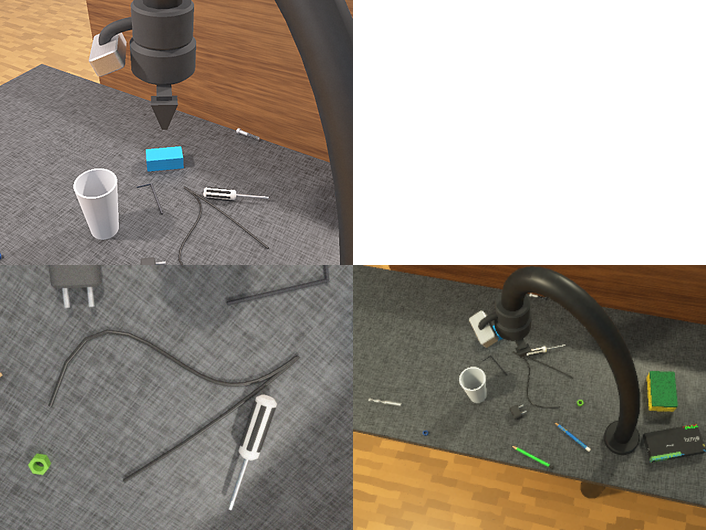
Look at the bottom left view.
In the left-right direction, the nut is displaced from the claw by 124 millimetres to the left.
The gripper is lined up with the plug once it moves 73 millimetres to the left and 27 millimetres up.
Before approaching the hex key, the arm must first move 90 millimetres to the right and 16 millimetres up.
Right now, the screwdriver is 260 millimetres from the gripper tips.
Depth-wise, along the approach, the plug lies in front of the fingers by 230 millimetres.
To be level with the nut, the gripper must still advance 239 millimetres.
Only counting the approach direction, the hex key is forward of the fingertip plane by 250 millimetres.
